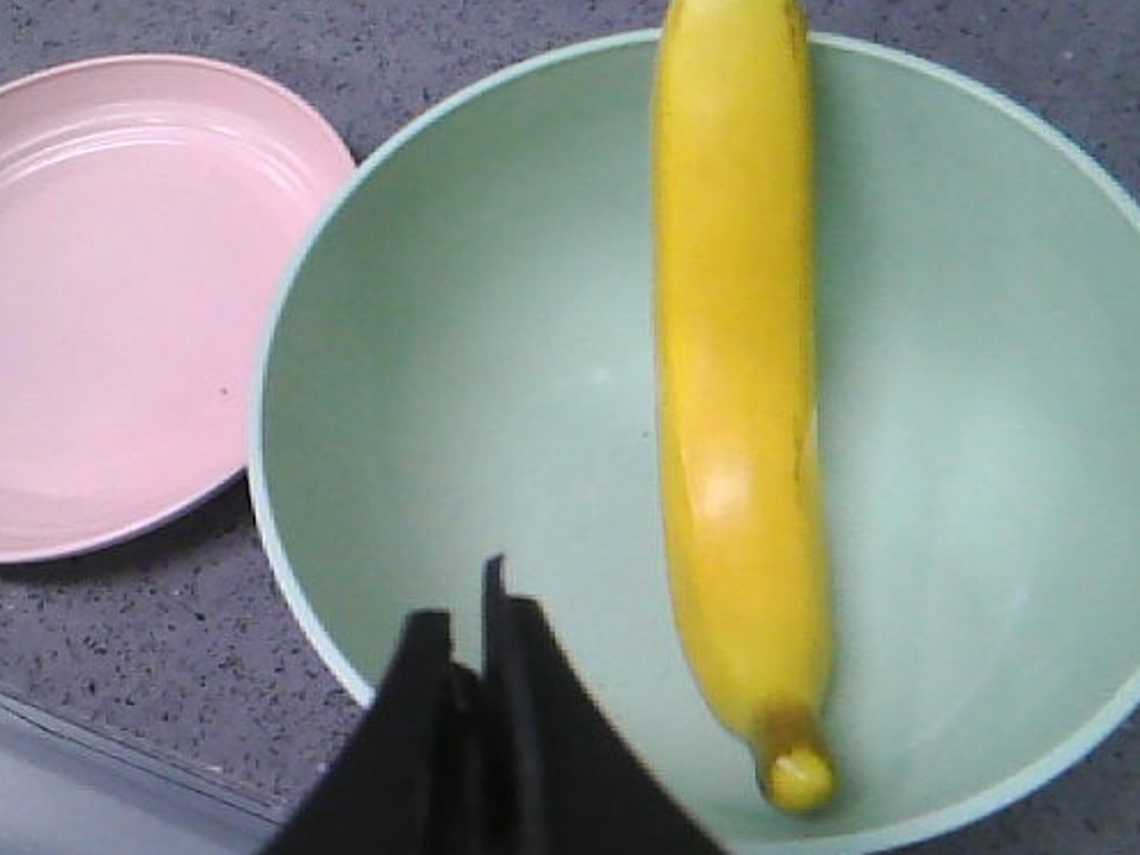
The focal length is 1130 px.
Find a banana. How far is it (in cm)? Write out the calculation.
Pixel: (731, 93)
Endpoints: (659, 373), (814, 367)
Size in pixels = √((814 − 659)² + (373 − 367)²) = 155 px
Physical size ≈ 3.7 cm
Distance from the camera = focal length × physical size / size in pixels = 1130 × 3.7 / 155 = 27.0 cm
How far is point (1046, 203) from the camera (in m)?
0.263
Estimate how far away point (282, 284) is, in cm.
26.5
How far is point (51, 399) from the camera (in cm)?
37.2
